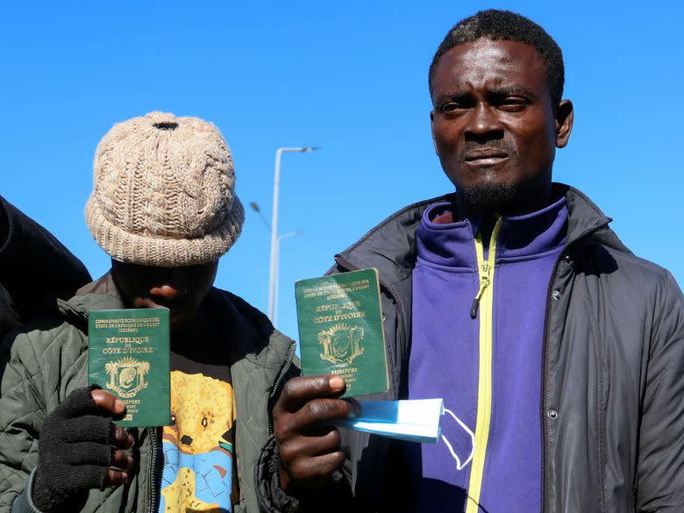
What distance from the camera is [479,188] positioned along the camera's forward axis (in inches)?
119

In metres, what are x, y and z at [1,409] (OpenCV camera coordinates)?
(-1.13, 0.51, 2.97)

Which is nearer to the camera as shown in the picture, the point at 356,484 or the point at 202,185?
the point at 356,484

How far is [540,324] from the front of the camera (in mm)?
2852

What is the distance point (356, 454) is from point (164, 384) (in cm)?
65

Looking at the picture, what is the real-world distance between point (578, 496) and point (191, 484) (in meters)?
1.43

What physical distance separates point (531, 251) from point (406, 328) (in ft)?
1.65

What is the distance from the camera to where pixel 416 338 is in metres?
2.96

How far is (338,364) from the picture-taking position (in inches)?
102

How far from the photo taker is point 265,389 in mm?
3417

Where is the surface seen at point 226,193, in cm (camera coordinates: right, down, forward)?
(-43, -24, 337)

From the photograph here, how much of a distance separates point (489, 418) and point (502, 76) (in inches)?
45.6

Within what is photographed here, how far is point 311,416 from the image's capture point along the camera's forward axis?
2.52 m

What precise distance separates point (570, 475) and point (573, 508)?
9cm

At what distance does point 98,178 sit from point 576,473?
195 centimetres

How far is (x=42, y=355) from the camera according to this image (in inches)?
121

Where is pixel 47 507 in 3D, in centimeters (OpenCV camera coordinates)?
(-89, 76, 273)

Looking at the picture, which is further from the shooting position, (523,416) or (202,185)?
(202,185)

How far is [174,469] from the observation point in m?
3.24

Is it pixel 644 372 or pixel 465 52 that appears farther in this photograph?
pixel 465 52

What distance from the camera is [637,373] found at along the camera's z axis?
264 centimetres
